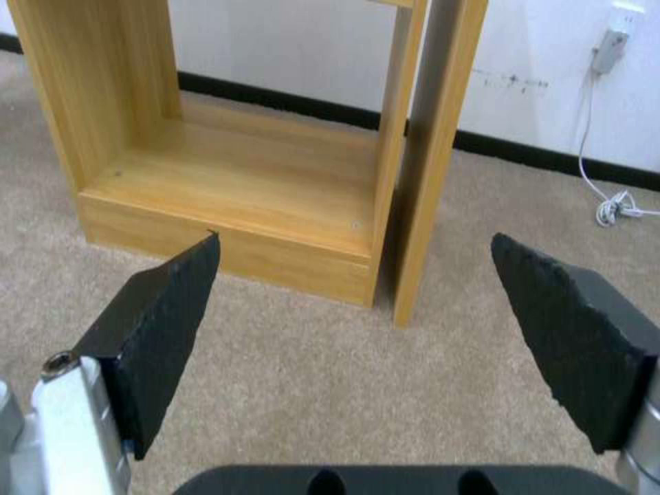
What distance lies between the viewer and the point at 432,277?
2.420 feet

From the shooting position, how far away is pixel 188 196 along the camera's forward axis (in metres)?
0.64

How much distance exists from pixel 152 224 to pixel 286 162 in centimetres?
29.2

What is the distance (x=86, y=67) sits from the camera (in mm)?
614

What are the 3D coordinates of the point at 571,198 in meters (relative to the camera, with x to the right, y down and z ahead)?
(0.761, -0.116, 1.040)

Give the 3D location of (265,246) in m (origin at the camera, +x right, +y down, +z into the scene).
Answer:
(-0.122, -0.001, 0.627)

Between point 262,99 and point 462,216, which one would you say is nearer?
point 462,216

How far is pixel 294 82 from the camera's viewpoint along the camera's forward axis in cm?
113.2

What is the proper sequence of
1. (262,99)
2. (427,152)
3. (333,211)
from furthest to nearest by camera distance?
(262,99), (333,211), (427,152)

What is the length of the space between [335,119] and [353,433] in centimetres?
85.1

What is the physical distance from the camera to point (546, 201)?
3.302 feet

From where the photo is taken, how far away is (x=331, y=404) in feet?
1.76

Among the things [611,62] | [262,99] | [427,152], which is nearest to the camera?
[427,152]

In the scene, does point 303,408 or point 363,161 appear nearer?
point 303,408

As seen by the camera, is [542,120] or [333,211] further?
[542,120]

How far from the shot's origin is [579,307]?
8.5 cm

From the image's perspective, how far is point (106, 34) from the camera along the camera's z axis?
64.5 centimetres

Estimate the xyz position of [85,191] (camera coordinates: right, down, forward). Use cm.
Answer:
(-47.7, -8.1, 64.2)

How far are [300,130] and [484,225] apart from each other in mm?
521

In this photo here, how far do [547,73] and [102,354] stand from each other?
3.876ft

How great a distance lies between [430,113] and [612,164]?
92.4 cm

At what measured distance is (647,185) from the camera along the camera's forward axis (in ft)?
3.46

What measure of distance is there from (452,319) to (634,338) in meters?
0.64
